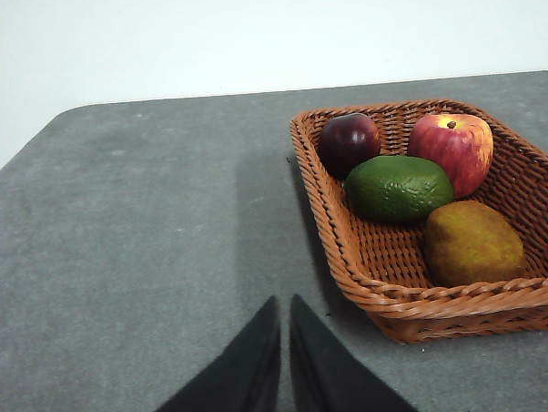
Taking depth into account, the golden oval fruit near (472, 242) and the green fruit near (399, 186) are 0.08 metres apart.
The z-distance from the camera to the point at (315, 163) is 0.34 metres.
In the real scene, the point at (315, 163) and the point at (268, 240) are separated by 0.08 metres, point to point.
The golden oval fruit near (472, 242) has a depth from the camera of 0.25 metres.
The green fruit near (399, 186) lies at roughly 0.31 metres from the camera.
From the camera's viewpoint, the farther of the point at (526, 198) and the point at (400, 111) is the point at (400, 111).
